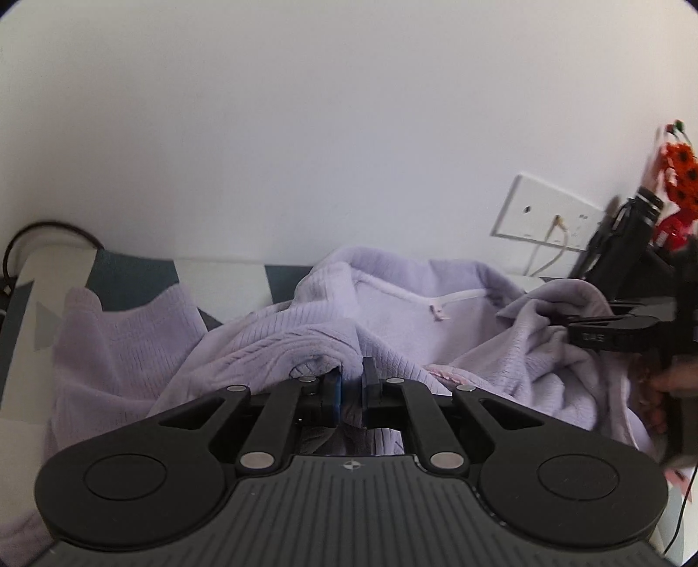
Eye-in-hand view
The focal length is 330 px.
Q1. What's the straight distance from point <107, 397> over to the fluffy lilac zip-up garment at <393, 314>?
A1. 24.3 cm

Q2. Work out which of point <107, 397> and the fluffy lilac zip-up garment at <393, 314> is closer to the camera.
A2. point <107, 397>

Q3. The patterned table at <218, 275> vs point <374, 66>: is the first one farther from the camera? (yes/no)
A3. yes

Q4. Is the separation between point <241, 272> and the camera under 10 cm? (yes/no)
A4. no

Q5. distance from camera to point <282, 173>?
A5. 27.7 cm

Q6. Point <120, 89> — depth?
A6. 17.5 cm

